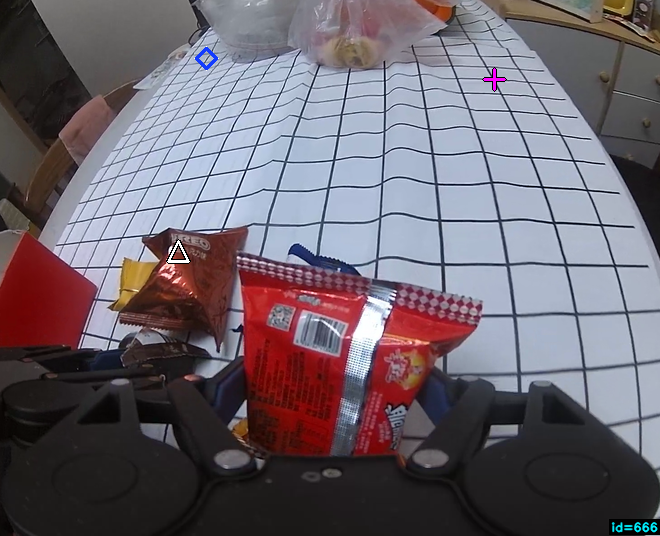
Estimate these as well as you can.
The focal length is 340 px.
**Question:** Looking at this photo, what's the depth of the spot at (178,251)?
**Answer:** 215 mm.

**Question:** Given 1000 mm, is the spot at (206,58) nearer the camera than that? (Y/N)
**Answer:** Y.

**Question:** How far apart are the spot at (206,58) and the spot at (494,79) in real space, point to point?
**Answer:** Just about 564 mm.

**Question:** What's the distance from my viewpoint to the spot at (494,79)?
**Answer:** Somewhere near 330 mm.

